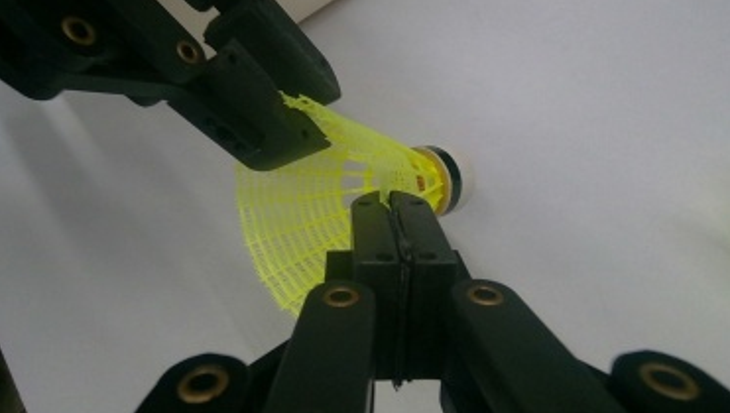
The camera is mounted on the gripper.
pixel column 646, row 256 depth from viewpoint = 17.4 cm
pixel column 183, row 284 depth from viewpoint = 18.2 cm
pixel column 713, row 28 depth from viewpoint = 22.8 cm
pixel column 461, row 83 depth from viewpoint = 22.3 cm
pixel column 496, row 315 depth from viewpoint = 6.4 cm
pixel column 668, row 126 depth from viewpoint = 20.2 cm
